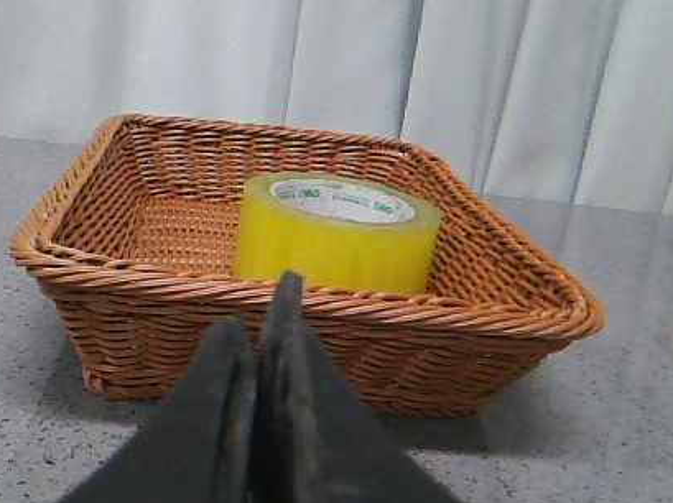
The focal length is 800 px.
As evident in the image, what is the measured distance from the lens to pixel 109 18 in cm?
73.0

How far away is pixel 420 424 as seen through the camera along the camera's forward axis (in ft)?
1.184

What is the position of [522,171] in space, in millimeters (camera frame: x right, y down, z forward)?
(188, -82, 837)

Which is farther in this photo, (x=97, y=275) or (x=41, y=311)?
(x=41, y=311)

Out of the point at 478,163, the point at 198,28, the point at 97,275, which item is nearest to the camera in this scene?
the point at 97,275

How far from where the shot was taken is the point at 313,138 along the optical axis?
0.618 metres

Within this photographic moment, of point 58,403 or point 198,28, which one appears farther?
point 198,28

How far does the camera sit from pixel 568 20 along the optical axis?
2.598 ft

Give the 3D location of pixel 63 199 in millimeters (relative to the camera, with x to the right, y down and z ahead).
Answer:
(-128, -24, 371)

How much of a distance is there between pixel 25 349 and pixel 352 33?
0.494 meters

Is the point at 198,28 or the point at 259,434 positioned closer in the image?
the point at 259,434

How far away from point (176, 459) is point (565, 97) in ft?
2.632

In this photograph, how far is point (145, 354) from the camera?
32.0 centimetres

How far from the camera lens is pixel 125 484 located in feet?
0.241

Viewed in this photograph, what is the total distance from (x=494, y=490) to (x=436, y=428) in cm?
4.3

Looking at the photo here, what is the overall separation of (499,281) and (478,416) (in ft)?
0.240

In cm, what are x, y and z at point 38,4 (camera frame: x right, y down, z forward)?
(-27.4, -22.8, 71.5)

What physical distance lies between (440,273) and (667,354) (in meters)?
0.139

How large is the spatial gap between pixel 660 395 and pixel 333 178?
21.2 centimetres

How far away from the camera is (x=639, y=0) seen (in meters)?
0.793

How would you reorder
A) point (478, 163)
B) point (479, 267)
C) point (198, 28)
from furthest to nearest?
point (478, 163), point (198, 28), point (479, 267)

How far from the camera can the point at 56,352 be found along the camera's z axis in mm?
367

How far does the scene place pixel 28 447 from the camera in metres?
0.297
